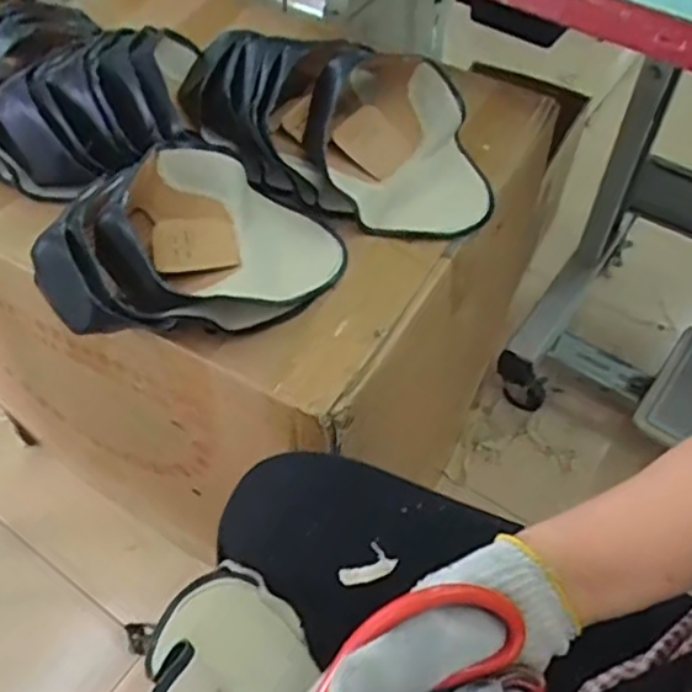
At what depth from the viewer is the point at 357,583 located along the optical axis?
46.4cm

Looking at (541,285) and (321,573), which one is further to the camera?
(541,285)

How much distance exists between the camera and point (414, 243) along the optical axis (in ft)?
2.270

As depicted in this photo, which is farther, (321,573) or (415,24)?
(415,24)

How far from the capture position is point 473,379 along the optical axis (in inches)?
48.05

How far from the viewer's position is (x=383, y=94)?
2.444 feet

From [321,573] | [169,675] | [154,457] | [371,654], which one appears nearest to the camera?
[371,654]

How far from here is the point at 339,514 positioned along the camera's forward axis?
0.483 metres

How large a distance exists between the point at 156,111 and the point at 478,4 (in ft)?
1.213

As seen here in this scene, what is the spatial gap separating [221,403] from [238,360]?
0.200ft

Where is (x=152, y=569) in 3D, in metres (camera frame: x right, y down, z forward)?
(-0.298, 0.343, 1.128)

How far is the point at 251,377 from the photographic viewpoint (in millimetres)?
606

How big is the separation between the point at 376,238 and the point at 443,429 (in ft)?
2.006

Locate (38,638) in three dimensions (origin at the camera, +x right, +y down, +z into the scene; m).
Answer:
(-0.454, 0.432, 1.085)

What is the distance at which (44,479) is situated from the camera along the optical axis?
1.207m

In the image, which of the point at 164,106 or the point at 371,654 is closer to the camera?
the point at 371,654

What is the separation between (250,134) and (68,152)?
16.8cm

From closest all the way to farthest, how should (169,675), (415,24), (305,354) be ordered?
(169,675)
(305,354)
(415,24)

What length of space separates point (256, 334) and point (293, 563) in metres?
0.223

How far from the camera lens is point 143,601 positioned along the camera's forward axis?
110.0 cm

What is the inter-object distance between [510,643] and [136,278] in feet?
1.276

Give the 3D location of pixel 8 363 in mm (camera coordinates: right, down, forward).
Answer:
(-412, 22, 895)

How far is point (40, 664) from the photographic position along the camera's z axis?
1.067 m
